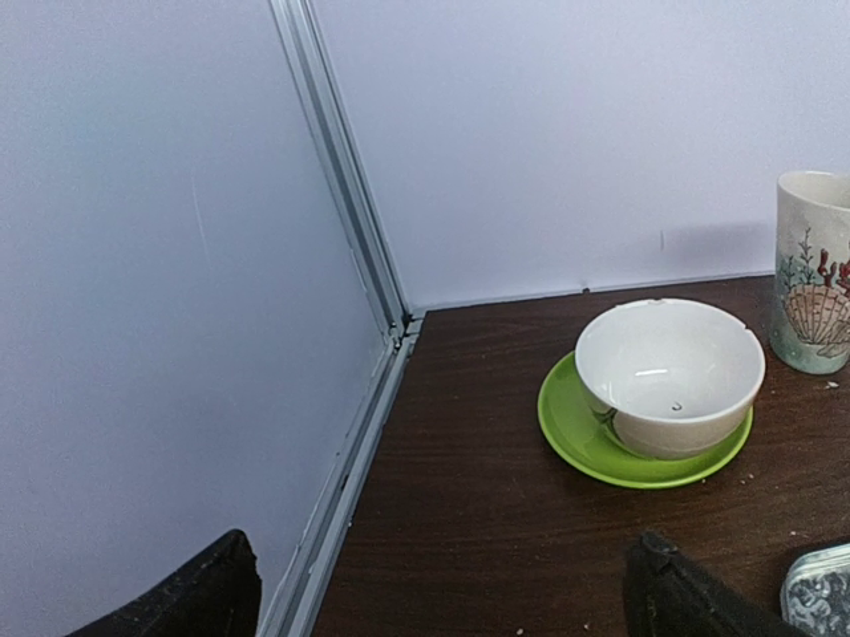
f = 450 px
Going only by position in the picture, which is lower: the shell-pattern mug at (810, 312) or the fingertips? the fingertips
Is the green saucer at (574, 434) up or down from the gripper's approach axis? down
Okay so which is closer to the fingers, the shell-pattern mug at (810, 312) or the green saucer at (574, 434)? the green saucer
